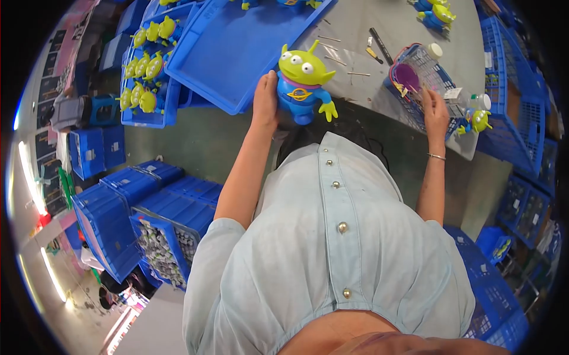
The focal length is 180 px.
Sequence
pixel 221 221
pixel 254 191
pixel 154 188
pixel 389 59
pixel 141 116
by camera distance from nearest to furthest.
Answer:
pixel 221 221
pixel 254 191
pixel 389 59
pixel 141 116
pixel 154 188

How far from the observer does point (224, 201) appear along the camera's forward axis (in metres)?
0.330

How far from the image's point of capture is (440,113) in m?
0.294

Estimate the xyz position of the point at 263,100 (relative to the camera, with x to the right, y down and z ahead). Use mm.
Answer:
(-62, -155, 326)

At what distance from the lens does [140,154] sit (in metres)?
1.494

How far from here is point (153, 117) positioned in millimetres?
572

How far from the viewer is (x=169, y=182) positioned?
1.230 meters

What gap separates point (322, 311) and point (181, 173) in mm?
1601

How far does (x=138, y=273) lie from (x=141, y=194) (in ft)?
4.841

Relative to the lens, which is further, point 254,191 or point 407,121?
point 407,121

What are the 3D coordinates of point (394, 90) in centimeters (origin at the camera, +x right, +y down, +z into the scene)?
(31.0, -28.5, 46.3)

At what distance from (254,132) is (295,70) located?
0.458 ft

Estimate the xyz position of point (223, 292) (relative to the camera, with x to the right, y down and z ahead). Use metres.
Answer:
(-0.073, 0.114, 0.151)

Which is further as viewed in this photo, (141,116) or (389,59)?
(141,116)

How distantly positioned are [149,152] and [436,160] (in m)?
2.192

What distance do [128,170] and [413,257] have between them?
1.802m

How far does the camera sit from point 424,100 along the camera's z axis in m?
0.299

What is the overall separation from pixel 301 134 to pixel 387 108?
31.0 cm

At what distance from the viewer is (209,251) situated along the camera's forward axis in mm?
233

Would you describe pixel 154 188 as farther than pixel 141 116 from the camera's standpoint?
Yes

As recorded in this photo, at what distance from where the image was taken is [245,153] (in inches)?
13.14

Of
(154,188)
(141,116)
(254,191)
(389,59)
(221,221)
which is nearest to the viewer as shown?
(221,221)

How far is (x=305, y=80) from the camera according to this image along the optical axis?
0.272 m
